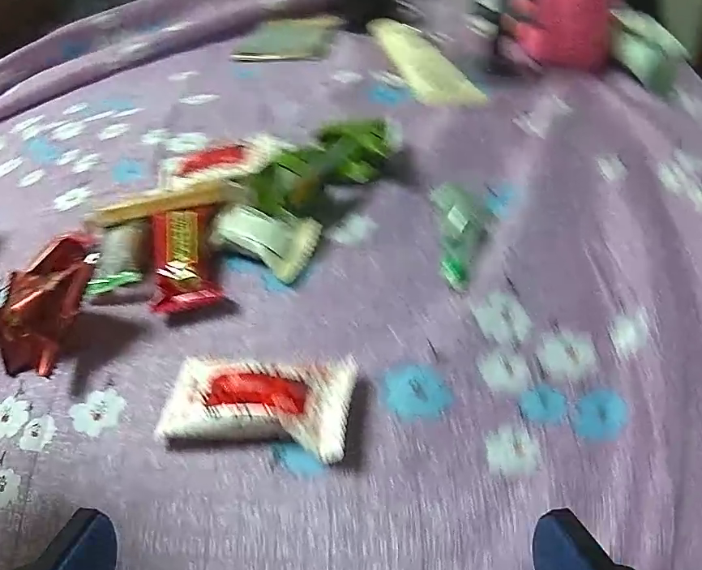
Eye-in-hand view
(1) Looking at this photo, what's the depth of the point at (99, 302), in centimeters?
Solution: Approx. 21.9 cm.
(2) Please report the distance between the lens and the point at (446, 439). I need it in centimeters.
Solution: Approx. 16.6 cm.
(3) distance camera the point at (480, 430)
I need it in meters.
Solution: Approx. 0.167 m.
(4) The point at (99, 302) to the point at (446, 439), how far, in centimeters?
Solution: Approx. 17.0 cm.
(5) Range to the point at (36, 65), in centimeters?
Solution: Approx. 45.4 cm.
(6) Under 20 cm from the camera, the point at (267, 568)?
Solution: Yep.
